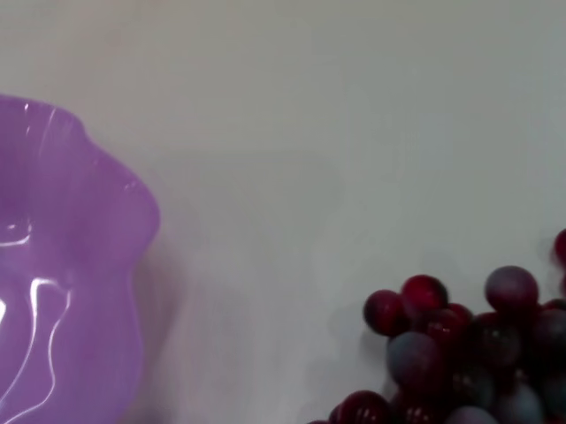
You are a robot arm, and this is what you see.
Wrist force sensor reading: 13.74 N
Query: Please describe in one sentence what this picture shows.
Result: The picture shows part of a glossy purple bowl with a wavy rim and a bunch of dark red grapes on a pale, plain surface.
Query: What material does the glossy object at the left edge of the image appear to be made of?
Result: It appears to be made of shiny plastic.
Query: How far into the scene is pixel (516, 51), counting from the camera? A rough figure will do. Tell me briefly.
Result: Estimated at 0.36 meters.
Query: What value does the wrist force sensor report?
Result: The wrist force sensor reports 13.74 N.
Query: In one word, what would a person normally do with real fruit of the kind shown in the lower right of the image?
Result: Eat
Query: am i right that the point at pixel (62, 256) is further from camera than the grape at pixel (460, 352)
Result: Yes.
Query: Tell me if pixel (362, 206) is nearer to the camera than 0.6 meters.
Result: Yes.
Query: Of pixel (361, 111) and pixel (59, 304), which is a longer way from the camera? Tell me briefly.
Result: pixel (361, 111)
